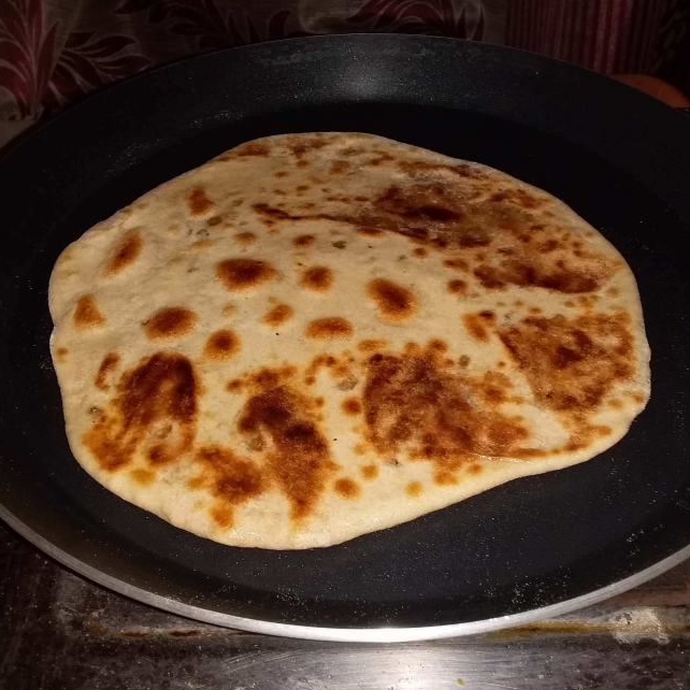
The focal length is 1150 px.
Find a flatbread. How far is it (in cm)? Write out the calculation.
Position in the image: (338, 340)
Edges: (54, 357), (643, 322)
Span in pixels = sqrt((643 - 54)^2 + (357 - 322)^2) = 590 px
Real span ≈ 18.1 cm
Distance from the camera = focal length * real span / span in pixels = 1150 * 18.1 / 590 = 35.3 cm
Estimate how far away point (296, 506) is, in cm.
31.7
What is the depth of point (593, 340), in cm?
35.4
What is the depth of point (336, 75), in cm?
43.7
